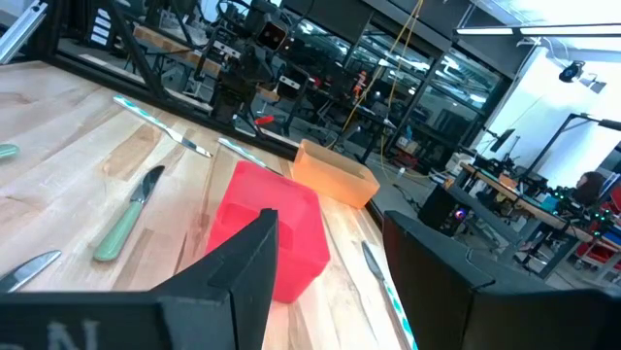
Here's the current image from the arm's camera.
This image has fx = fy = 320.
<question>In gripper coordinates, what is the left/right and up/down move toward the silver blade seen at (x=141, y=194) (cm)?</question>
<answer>Shift 21.5 centimeters left and 10.4 centimeters down.</answer>
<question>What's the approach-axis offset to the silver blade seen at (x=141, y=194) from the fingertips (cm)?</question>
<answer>Looks like 25.2 centimeters.</answer>
